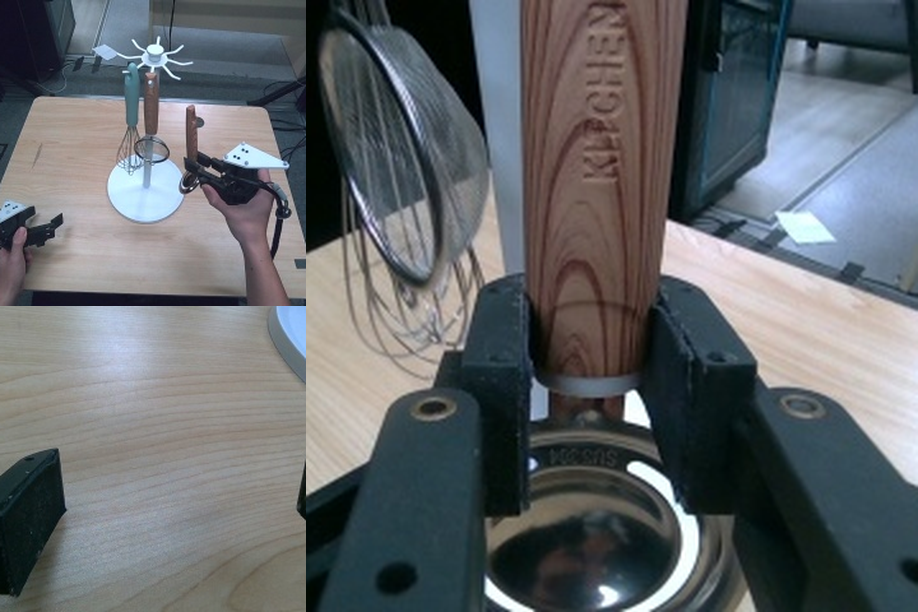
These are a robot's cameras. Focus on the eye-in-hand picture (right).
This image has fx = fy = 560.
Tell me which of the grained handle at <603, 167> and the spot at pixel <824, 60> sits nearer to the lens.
the grained handle at <603, 167>
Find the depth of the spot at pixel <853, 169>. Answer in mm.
2204 millimetres
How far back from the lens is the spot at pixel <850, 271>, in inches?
66.2 inches
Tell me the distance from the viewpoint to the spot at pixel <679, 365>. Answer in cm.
8.2 centimetres
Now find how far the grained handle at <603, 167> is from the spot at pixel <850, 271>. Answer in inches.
68.4 inches
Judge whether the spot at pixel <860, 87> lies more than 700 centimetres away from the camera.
nope
